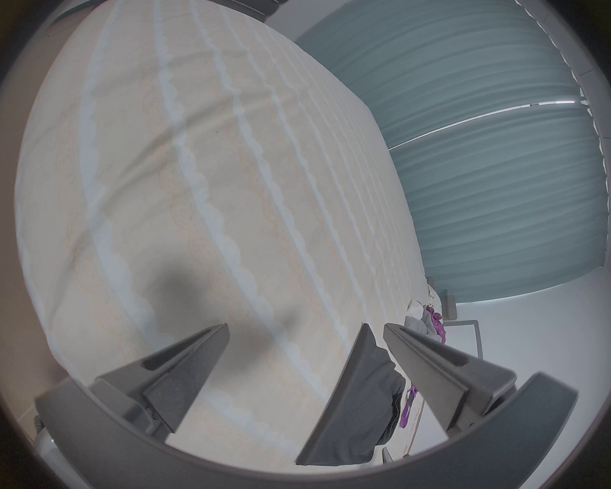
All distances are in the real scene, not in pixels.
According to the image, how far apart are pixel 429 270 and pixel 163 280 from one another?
193.1 centimetres

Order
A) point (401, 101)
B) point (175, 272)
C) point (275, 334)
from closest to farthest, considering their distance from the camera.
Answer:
point (175, 272) → point (275, 334) → point (401, 101)

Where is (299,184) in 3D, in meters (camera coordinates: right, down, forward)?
(-0.007, -0.078, 0.210)

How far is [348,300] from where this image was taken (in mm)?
241

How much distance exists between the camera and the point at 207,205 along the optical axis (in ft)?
0.395

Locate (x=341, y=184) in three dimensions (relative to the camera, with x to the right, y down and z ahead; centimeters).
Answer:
(6.7, -11.2, 30.0)

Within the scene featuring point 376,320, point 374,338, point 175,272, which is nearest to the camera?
point 175,272

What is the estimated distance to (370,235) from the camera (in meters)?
0.355

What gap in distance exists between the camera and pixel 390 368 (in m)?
0.283

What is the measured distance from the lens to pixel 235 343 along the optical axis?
113mm

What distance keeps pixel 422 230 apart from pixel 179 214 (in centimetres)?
172.3

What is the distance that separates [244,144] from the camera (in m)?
0.156

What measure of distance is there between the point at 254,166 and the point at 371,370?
355mm

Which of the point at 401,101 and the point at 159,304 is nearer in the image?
the point at 159,304

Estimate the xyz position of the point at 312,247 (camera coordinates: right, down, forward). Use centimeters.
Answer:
(0.8, 0.4, 20.3)

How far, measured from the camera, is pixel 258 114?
17.8cm

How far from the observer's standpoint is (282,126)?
0.206 meters

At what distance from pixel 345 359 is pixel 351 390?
0.053 m

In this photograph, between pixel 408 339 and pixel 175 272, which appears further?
pixel 175 272

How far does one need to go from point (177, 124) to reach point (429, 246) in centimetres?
181.3

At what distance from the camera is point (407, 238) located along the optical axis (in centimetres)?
74.7

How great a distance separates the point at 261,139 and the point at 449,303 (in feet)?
6.685
